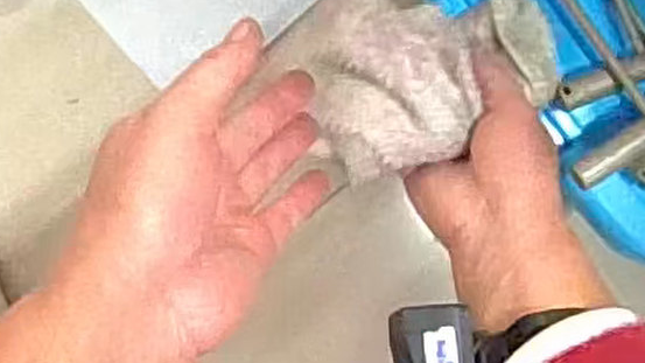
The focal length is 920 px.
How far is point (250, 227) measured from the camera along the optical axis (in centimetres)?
35.5

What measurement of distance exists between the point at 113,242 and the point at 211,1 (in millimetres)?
501

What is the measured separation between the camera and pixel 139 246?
28.2 centimetres

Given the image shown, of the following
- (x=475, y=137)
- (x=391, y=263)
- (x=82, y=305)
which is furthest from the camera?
(x=391, y=263)

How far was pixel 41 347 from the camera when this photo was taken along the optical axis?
10.59 inches

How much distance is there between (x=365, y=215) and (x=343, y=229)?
21mm

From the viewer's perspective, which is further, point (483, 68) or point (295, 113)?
point (483, 68)

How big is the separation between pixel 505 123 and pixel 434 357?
12.6 centimetres

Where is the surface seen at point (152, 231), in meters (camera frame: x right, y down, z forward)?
(-0.053, 0.016, 0.286)

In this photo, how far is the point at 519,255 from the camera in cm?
40.1

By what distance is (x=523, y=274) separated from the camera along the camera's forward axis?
0.397m

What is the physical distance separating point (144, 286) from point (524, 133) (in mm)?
220

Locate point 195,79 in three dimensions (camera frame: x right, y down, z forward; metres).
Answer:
(-0.043, -0.034, 0.312)

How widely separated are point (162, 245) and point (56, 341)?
0.043 m

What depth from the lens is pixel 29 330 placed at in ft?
0.886

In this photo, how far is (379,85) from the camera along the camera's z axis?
42.8 centimetres

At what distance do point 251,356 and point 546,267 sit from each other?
1.302ft

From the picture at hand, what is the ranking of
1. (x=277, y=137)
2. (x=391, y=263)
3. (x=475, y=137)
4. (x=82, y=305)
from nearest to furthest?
(x=82, y=305), (x=277, y=137), (x=475, y=137), (x=391, y=263)

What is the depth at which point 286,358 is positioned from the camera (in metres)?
0.748

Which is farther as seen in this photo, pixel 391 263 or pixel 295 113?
pixel 391 263

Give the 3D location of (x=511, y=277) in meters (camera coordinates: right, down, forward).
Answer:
(0.083, 0.042, 0.399)

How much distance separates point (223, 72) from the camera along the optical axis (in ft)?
1.040

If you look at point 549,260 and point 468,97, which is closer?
point 549,260
